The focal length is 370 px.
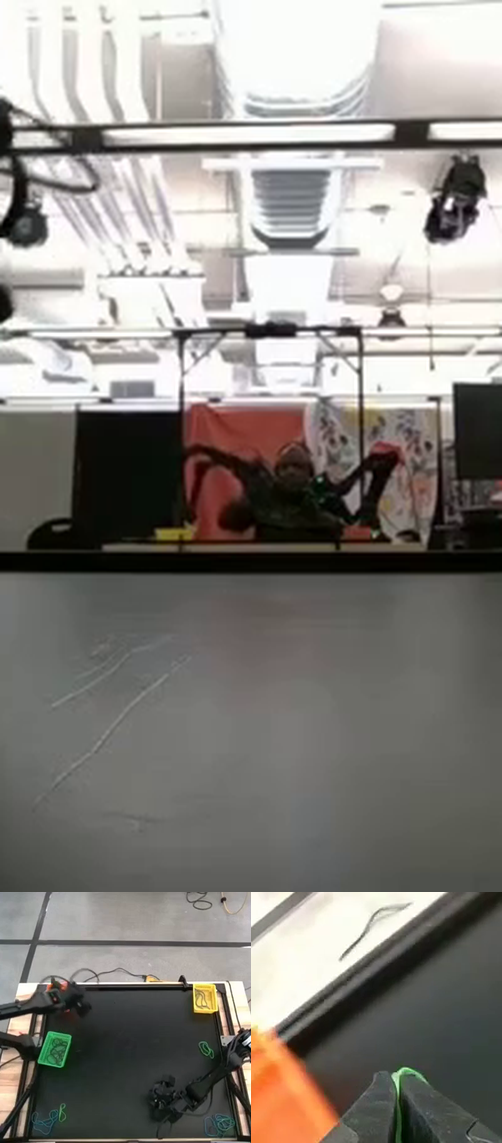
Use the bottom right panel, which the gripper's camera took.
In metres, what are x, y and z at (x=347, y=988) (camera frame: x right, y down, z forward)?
(-0.024, -0.023, 0.299)

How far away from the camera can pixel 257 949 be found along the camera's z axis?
4.877 ft

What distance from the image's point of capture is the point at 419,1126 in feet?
0.257

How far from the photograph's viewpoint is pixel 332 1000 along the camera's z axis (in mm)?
300

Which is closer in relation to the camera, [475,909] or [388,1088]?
[388,1088]

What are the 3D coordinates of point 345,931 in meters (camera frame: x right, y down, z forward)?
(-0.117, -0.315, 1.361)

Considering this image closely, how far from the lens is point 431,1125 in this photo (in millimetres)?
73

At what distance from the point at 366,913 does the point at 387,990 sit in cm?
111.8

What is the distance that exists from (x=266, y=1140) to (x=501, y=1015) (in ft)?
0.649

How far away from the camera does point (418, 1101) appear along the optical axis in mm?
84

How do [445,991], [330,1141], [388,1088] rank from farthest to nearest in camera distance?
[445,991]
[388,1088]
[330,1141]

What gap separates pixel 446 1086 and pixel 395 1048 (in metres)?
0.047

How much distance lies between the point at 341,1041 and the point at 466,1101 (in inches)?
4.19

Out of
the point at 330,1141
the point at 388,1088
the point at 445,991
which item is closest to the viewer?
the point at 330,1141

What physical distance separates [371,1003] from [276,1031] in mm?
83

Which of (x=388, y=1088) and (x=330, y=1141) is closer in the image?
(x=330, y=1141)

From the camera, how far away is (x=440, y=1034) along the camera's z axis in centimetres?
26.8

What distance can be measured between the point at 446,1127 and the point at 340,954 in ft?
4.236

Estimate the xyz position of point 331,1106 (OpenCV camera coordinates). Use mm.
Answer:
(-34, 67, 277)

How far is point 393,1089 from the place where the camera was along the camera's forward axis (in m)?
0.092

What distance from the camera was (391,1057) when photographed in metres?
0.274

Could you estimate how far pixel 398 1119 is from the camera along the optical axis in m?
0.088

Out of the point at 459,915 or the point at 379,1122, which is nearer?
the point at 379,1122
